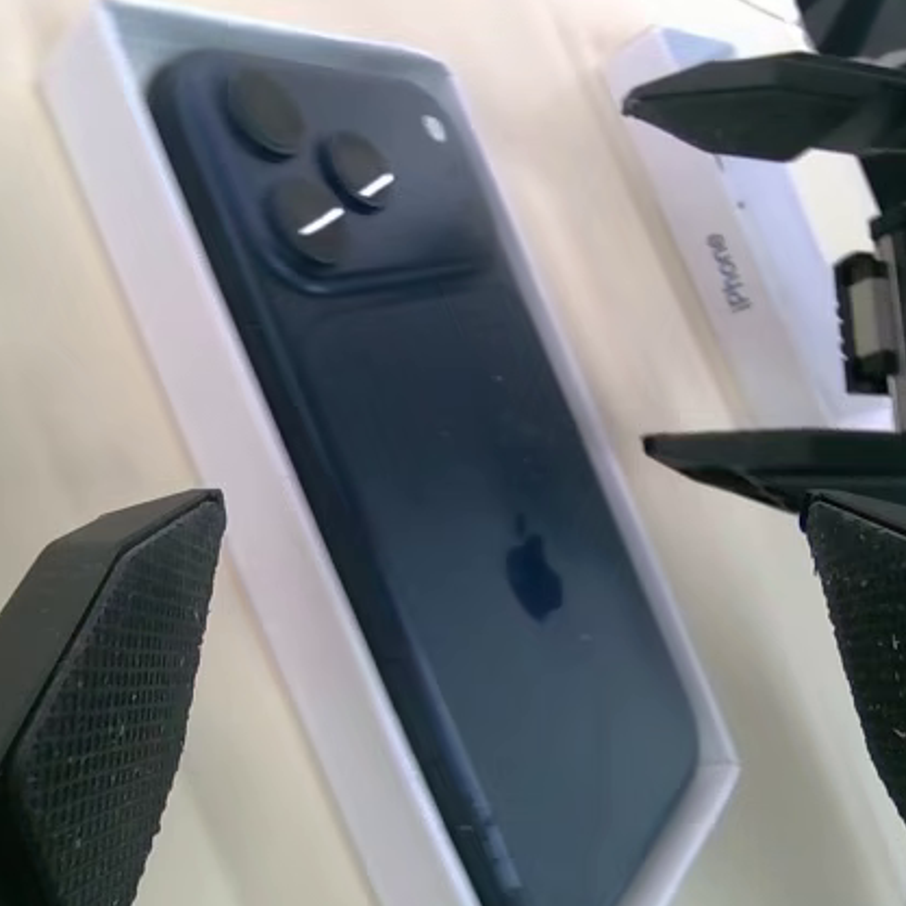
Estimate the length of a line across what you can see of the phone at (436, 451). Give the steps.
Actual span ~ 15.9 cm
Edges: (281, 60), (615, 902)
Span in pixels = sqrt((615 - 281)**2 + (902 - 60)**2) = 906 px
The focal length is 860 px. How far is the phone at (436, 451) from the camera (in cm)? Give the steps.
Depth = focal length * actual span / span in pixels = 860 * 15.9 / 906 = 15.1 cm
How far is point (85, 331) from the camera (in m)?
0.133
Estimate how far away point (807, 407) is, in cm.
32.3
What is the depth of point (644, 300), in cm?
28.7
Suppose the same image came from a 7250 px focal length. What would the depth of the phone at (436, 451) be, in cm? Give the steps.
Depth = focal length * actual span / span in pixels = 7250 * 15.9 / 906 = 127.2 cm
